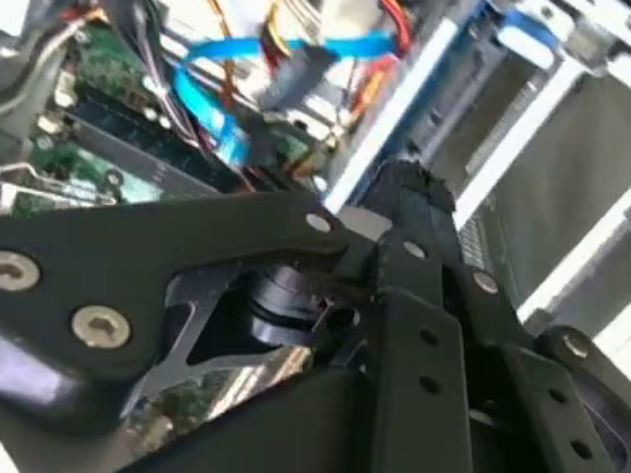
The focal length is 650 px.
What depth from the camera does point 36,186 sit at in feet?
1.286

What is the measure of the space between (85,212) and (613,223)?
0.178 metres

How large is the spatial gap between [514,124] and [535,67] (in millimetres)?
20

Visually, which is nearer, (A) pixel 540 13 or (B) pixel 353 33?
(A) pixel 540 13

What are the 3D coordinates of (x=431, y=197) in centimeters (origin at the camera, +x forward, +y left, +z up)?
(15.0, -2.7, 0.9)

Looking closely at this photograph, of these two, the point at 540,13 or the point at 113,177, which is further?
the point at 113,177

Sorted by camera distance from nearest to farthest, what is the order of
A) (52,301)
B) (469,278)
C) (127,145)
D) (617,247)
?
1. (52,301)
2. (469,278)
3. (617,247)
4. (127,145)

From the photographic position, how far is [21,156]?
40.7 cm

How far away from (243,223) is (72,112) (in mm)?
284

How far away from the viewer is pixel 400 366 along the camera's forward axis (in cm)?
8.2

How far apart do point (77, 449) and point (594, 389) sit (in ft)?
0.267

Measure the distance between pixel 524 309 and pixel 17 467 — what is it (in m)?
0.200

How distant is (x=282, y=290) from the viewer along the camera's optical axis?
10.9 cm

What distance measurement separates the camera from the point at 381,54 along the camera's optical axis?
0.261 metres

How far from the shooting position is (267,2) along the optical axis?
0.352m

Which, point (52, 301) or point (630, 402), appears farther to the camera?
point (630, 402)

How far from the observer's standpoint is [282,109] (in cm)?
18.8

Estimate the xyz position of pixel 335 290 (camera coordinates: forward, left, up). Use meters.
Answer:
(0.111, -0.004, -0.009)

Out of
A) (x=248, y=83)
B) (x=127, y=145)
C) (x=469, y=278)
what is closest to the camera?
(x=469, y=278)

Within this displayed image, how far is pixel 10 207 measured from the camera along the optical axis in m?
0.393

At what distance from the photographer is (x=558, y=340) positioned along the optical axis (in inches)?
4.46

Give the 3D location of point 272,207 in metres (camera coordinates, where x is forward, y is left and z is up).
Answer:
(0.112, 0.007, 0.005)
